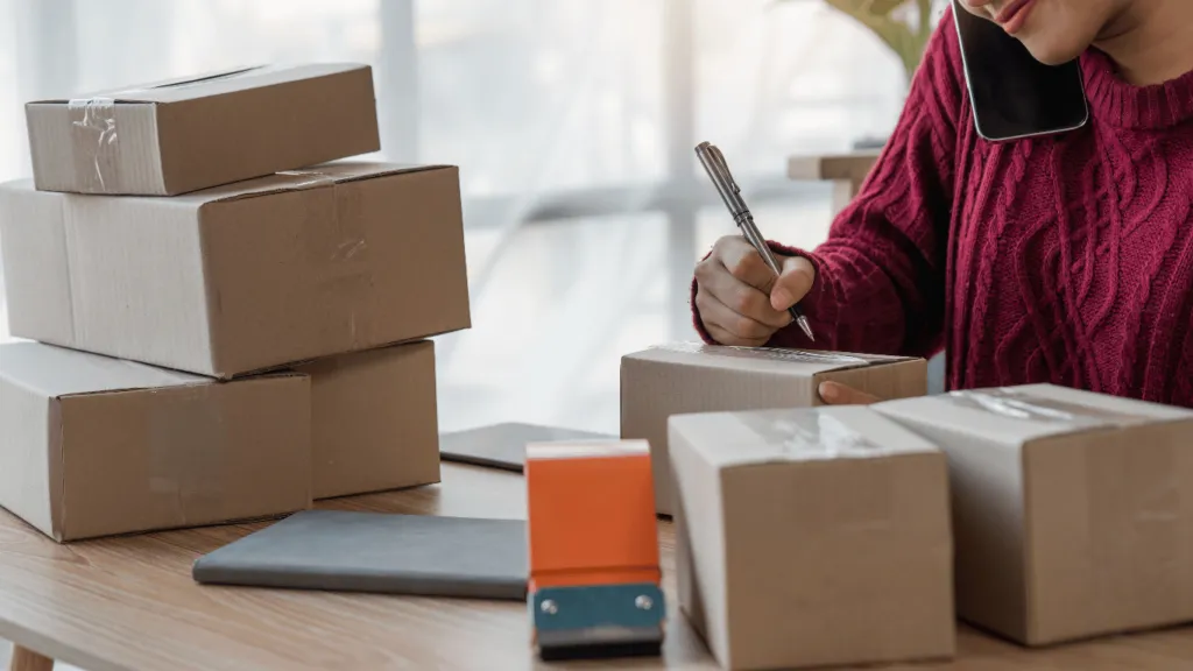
**Guess the length of the brown cardboard box at (202,131).**
About 22.3 cm.

**Roughly how far is the gray notebook at (378,556) from the brown cardboard box at (202,131) in the actual scene?**
It's about 31.0 cm.

